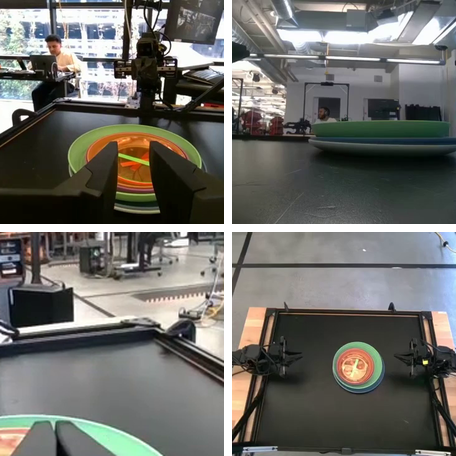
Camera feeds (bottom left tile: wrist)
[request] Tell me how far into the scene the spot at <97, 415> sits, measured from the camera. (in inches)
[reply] about 20.2 in
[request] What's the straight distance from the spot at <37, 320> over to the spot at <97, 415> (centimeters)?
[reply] about 228.2 cm
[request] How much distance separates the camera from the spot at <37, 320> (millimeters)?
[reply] about 2726 mm
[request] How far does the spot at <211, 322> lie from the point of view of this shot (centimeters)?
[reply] about 404.0 cm
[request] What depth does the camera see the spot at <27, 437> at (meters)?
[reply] about 0.090 m
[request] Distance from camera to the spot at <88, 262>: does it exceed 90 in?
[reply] yes
